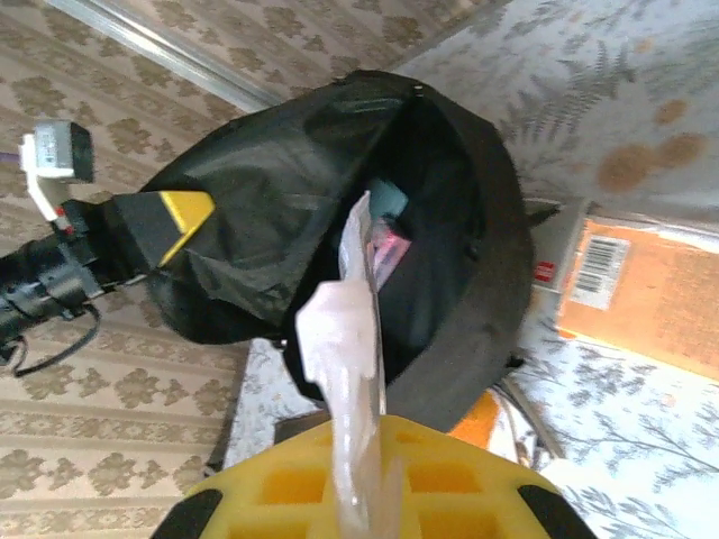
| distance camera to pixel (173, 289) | 35.8 cm |
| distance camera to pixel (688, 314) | 29.6 cm |
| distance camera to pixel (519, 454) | 36.2 cm |
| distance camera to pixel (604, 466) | 32.6 cm |
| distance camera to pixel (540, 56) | 48.6 cm |
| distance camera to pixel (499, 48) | 53.9 cm |
